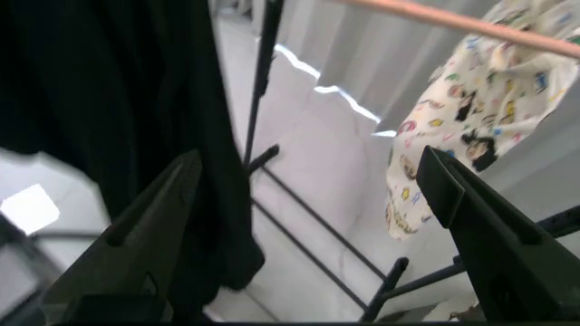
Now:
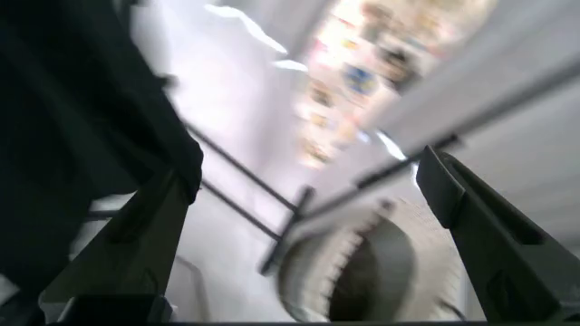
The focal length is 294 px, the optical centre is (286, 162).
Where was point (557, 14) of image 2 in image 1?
out of view
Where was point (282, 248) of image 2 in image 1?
[370, 318]
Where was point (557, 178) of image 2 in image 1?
out of view
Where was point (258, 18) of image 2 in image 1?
[355, 92]
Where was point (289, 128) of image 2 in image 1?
[382, 194]
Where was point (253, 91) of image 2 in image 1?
[347, 158]
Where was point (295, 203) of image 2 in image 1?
[387, 273]
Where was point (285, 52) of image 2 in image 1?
[379, 121]
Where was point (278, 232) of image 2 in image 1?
[367, 301]
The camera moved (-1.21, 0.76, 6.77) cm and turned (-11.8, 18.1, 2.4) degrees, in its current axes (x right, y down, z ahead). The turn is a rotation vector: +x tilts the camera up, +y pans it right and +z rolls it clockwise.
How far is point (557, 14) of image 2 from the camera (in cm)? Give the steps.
Match in image 1: out of view, so can't triangulate
Depth by eye ≈ 88.1 cm
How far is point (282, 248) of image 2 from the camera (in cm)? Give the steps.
Match in image 1: (370, 318)
Lens distortion: small
Corrected for the turn = (370, 318) rotated by (11.8, -18.1, -2.4) degrees = (276, 241)
Shift in y = 241 − 248 = -7 px, too small to triangulate
Depth by eye ≈ 107.9 cm
